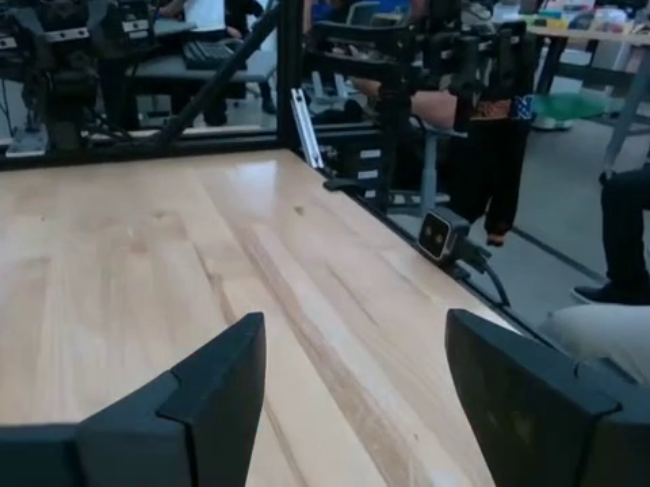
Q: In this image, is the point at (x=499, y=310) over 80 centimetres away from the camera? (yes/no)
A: No.
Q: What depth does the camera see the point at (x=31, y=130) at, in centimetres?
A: 70.1 centimetres.
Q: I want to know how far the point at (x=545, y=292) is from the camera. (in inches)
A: 76.7 inches.
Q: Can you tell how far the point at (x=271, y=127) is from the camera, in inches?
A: 32.3 inches.
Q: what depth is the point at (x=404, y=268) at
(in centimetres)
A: 45.5 centimetres.
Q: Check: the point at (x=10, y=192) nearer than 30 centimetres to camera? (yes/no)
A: No.
